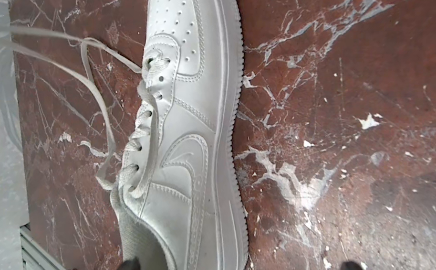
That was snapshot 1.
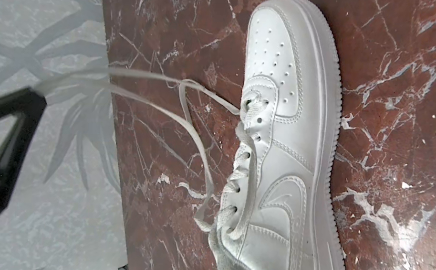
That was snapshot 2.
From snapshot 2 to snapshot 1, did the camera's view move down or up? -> Down.
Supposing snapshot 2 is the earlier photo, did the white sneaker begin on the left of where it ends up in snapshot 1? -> No.
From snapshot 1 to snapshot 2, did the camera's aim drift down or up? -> Up.
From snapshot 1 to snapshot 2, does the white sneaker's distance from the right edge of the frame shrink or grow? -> Shrink.
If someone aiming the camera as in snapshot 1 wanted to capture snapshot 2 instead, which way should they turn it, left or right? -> Left.
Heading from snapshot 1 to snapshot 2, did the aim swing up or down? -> Up.
